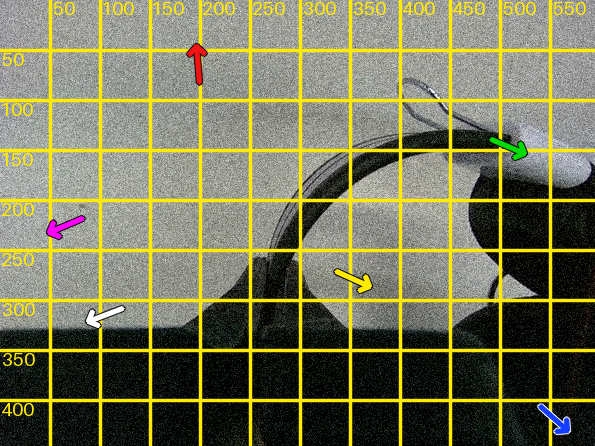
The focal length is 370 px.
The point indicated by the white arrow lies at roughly 365 millimeters from the camera.
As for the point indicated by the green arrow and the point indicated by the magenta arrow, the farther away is the point indicated by the magenta arrow.
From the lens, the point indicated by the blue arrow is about 141 millimeters away.
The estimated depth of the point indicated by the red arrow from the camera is 363 millimeters.
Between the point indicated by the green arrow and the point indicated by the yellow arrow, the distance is 249 millimeters.
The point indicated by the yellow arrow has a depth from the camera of 362 millimeters.
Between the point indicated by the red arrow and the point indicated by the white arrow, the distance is 298 millimeters.
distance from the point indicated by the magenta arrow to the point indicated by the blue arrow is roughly 423 millimeters
